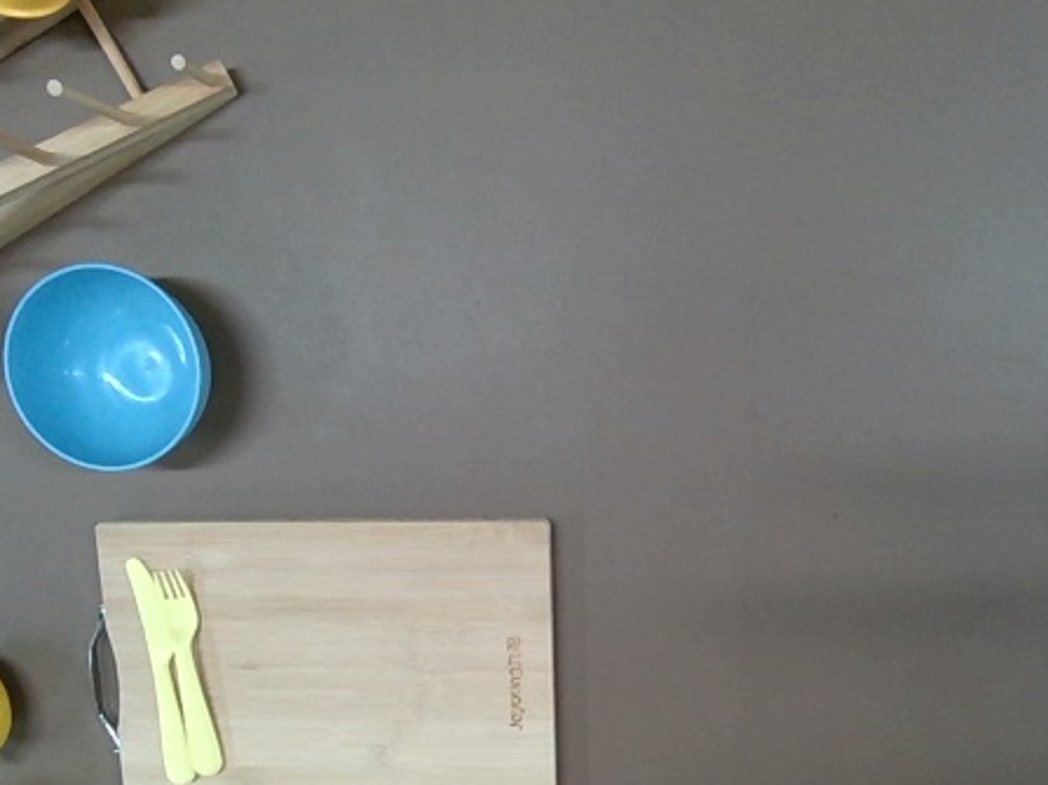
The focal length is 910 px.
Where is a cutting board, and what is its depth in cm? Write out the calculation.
Pixel: (373, 652)
Opposite edges: (121, 680), (552, 678)
Size in pixels = sqrt((552 - 121)^2 + (680 - 678)^2) = 431 px
True size: about 32.3 cm
Distance = focal length * true size / size in pixels = 910 * 32.3 / 431 = 68.2 cm
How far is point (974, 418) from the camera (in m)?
0.626
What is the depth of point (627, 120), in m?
0.604
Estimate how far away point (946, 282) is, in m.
0.613
